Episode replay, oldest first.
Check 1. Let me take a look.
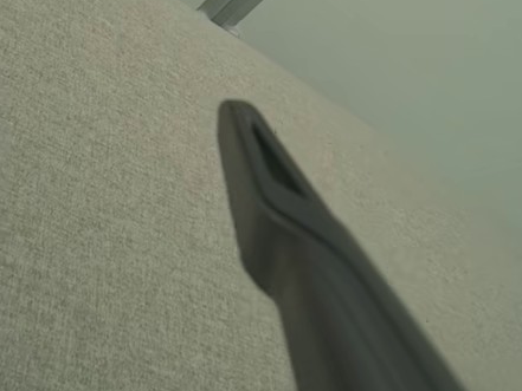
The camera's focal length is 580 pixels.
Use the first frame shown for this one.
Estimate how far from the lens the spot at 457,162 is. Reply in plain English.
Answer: From where the picture was taken, the spot at 457,162 is about 1001 mm away.
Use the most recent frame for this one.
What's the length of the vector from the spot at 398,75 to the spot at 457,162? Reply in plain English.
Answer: As the crow flies, the spot at 398,75 to the spot at 457,162 is 218 mm.
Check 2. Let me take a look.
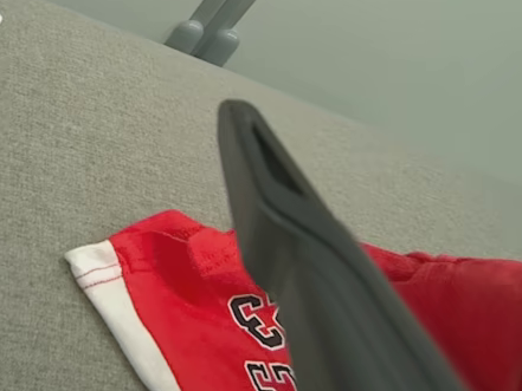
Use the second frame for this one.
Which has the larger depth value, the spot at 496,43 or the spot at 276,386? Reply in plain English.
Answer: In terms of distance to the camera, between the spot at 496,43 and the spot at 276,386 the larger belongs to the spot at 496,43.
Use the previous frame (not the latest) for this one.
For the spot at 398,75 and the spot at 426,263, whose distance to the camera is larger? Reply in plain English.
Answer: Comparing how far the spot at 398,75 and the spot at 426,263 are from the camera, the farther is the spot at 398,75.
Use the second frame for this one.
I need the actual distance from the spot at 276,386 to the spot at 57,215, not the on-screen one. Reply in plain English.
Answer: The Euclidean distance from the spot at 276,386 to the spot at 57,215 measures 113 mm.
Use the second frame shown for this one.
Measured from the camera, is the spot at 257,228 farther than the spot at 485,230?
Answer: Nope
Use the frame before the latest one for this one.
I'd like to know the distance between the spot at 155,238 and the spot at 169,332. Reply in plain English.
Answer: The spot at 155,238 and the spot at 169,332 are 38 mm apart.
